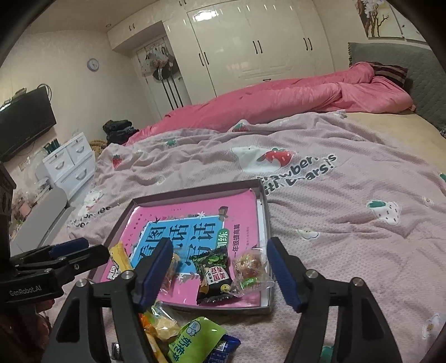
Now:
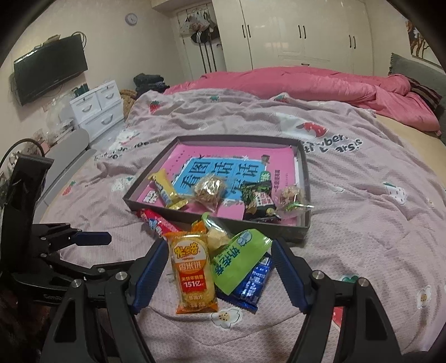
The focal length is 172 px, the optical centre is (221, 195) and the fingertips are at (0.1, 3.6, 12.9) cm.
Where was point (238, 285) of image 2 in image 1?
out of view
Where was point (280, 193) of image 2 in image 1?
[235, 264]
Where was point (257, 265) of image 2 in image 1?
[213, 352]
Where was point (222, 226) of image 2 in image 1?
[172, 313]
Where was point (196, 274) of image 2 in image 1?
out of view
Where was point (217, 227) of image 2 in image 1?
[166, 316]
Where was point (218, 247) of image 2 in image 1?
[168, 338]
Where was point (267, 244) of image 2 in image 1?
[219, 332]
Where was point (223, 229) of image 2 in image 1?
[172, 318]
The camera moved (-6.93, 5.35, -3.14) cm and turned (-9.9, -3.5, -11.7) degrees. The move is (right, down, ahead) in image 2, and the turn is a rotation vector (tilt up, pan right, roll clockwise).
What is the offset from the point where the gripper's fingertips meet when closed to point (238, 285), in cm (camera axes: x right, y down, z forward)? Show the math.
In image 1: out of view, so can't triangulate
Depth ≈ 16.5 cm
Right of the camera ≈ 1.8 cm
Down from the camera ≈ 9.6 cm
From the fingertips = (right, down, depth) − fingertips = (1.8, 9.6, 16.5) − (0.1, 3.6, 12.9) = (1.7, 6.0, 3.6) cm
Would the fingertips close on that exact spot? no
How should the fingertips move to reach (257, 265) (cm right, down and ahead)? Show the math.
In image 1: (213, 352)
Lens distortion: too large to triangulate
Depth ≈ 17.6 cm
Right of the camera ≈ 4.0 cm
Down from the camera ≈ 7.8 cm
From the fingertips = (right, down, depth) − fingertips = (4.0, 7.8, 17.6) − (0.1, 3.6, 12.9) = (3.9, 4.2, 4.7) cm
Would the fingertips close on that exact spot? no
